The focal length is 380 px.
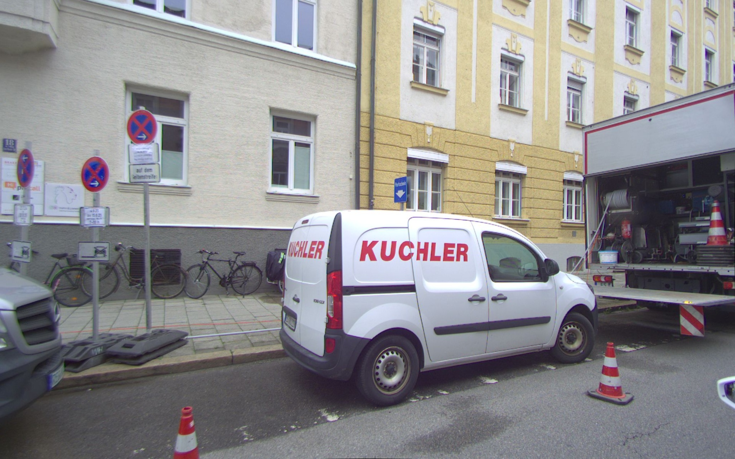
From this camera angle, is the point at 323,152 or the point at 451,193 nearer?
the point at 323,152

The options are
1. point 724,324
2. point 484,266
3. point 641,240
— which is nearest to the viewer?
point 484,266

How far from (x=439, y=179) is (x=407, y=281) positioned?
894cm

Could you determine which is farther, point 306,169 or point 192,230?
point 306,169

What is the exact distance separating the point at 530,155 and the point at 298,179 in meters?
8.75

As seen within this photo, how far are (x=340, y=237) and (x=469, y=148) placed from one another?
10002mm

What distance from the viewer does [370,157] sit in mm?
10509

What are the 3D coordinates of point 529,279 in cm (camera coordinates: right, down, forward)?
(185, 53, 438)

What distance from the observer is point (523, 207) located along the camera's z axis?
13681 mm

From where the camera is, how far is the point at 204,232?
8472 mm

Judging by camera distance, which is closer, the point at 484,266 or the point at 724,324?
the point at 484,266

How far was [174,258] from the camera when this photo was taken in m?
7.97

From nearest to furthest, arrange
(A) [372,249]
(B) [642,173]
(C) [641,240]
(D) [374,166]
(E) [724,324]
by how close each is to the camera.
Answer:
(A) [372,249] → (E) [724,324] → (C) [641,240] → (B) [642,173] → (D) [374,166]

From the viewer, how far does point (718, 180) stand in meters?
7.59

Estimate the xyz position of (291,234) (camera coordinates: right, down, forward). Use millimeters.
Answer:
(-862, 21, 4118)

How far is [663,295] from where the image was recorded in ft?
17.2

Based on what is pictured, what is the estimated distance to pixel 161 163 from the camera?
8.37 meters

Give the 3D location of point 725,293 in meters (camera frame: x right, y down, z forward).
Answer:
(5.23, 0.87, 5.55)

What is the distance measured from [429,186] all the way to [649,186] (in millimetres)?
5835

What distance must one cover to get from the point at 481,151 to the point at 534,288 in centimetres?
899

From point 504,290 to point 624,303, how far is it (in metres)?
6.65

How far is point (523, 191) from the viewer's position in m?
13.7

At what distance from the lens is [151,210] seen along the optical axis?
26.5 feet
